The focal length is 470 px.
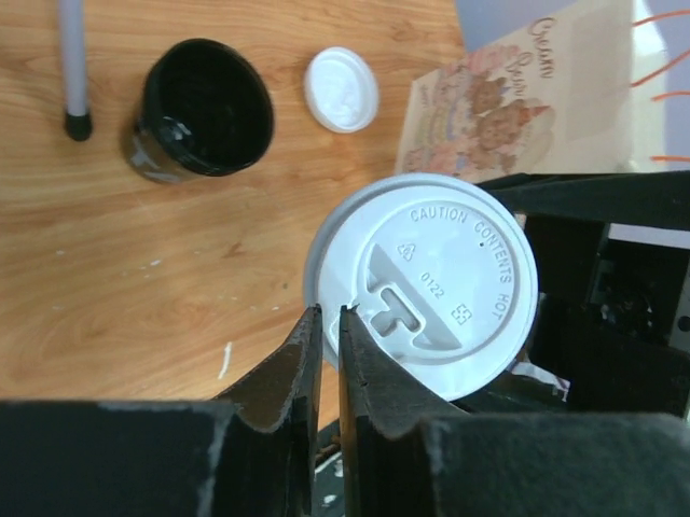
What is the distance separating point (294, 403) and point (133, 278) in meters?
0.333

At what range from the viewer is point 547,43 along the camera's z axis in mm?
500

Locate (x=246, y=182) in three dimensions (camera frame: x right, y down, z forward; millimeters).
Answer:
(-96, -73, 450)

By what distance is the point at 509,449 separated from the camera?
0.108 feet

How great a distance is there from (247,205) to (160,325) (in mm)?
139

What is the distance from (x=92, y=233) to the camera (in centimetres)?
35.0

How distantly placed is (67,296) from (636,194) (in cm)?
35.5

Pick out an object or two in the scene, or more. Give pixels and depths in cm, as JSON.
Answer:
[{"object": "loose lid", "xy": [341, 89], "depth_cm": 53.1}]

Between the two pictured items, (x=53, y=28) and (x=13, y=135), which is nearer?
(x=13, y=135)

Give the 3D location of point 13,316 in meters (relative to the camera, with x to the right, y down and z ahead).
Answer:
(-0.227, 0.039, 0.310)

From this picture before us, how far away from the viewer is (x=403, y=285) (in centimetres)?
16.7

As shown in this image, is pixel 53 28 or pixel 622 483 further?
pixel 53 28

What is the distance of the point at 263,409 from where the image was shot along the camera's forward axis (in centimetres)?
7.3

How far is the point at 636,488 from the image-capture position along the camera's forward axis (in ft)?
0.104

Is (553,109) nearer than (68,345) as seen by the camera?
No

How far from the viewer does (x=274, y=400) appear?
3.08 inches

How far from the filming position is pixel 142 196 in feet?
1.245

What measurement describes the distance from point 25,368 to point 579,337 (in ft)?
1.131
